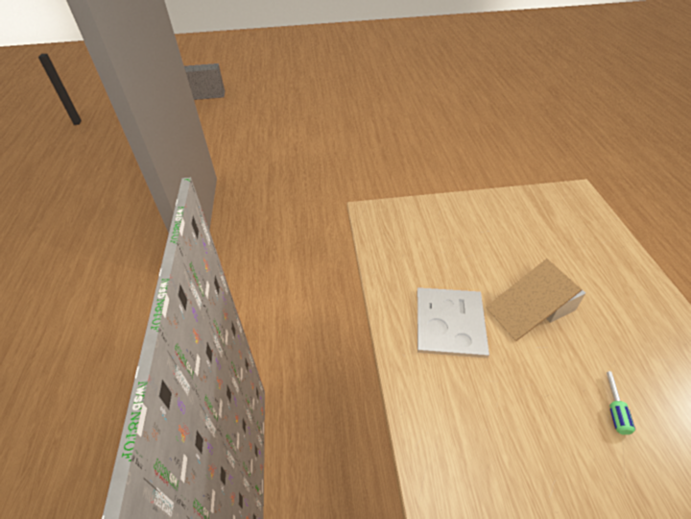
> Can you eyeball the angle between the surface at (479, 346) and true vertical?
About 90 degrees.
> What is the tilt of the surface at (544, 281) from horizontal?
About 32 degrees.
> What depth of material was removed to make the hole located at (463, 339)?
About 6 mm.
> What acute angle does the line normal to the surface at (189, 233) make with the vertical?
About 90 degrees.
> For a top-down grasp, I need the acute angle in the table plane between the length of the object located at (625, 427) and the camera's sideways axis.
About 82 degrees.
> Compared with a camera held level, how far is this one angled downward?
About 47 degrees.
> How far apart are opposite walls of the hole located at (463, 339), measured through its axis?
About 31 mm.
